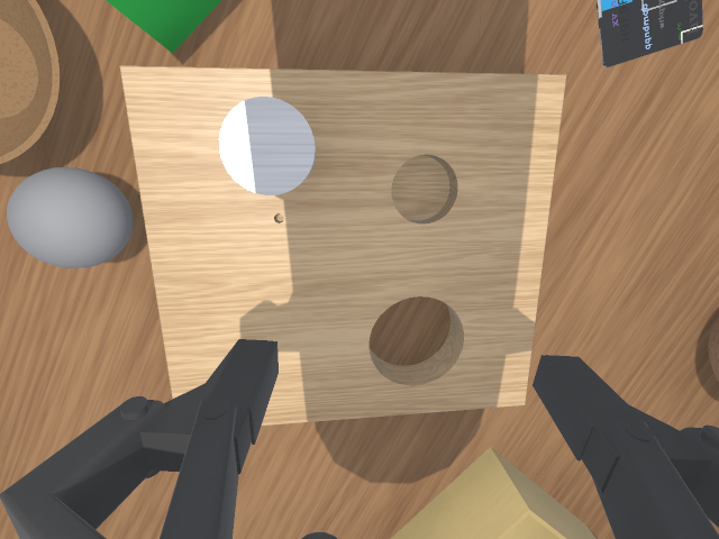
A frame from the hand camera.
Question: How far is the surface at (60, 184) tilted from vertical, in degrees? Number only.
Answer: 41

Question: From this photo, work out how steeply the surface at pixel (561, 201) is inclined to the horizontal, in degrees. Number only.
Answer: 0

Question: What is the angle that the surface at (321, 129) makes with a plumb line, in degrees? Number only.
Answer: 90

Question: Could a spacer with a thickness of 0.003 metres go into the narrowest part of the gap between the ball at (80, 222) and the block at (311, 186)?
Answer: Yes

